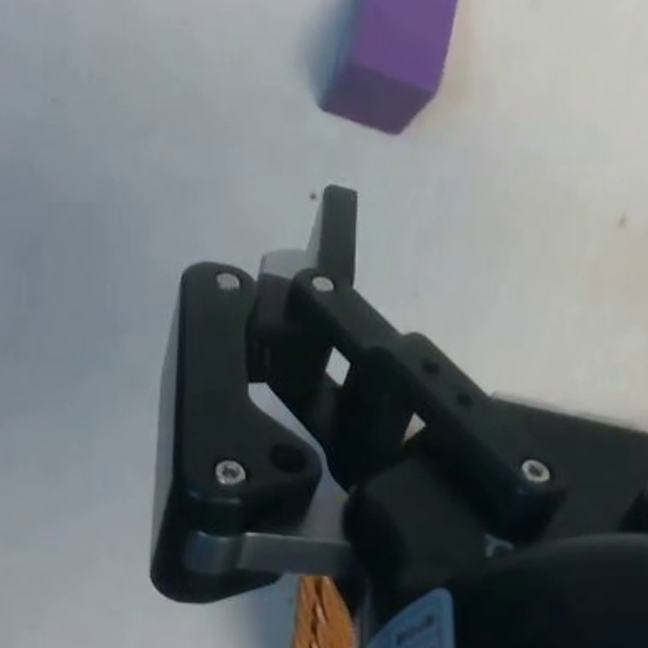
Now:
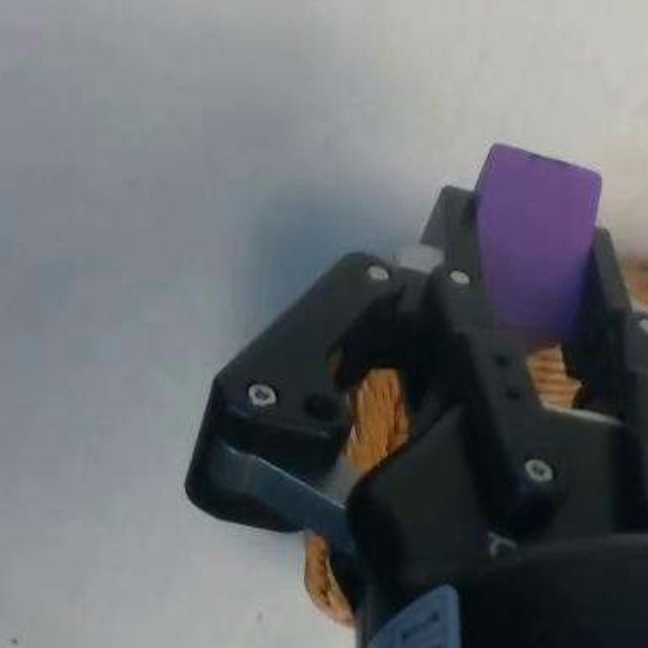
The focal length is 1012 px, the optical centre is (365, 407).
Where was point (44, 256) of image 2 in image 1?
[59, 456]
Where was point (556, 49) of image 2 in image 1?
[489, 285]
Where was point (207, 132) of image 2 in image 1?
hidden
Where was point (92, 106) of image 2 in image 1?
[95, 344]
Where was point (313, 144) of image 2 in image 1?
hidden
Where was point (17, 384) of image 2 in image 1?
[40, 555]
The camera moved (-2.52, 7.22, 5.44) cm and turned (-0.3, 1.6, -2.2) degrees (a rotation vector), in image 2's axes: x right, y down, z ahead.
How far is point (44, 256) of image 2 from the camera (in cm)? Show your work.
Same point in image 1: (59, 456)
Lens distortion: small
With the camera's turn undone = (59, 456) rotated by (0.3, -1.6, 2.2) degrees = (26, 439)
Disparity in y = 439 - 256 = 183 px
Pixels from centre = 439 - 407 = 32 px
Depth = (focal length * move down - pixels from centre * move ahead) / disparity = (1012 * 7.22 - 32 * 5.44) / 183 = (7306.64 - 174.08) / 183 = 7132.56 / 183 = 39.0 cm
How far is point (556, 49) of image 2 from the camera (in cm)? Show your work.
Same point in image 1: (489, 285)
Lens distortion: small
With the camera's turn undone = (489, 285) rotated by (0.3, -1.6, 2.2) degrees = (465, 284)
Disparity in y = 284 - 49 = 235 px
Pixels from centre = 284 - 407 = -123 px
Depth = (focal length * move down - pixels from centre * move ahead) / disparity = (1012 * 7.22 - (-123) * 5.44) / 235 = (7306.64 - (-669.12)) / 235 = 7975.76 / 235 = 33.9 cm
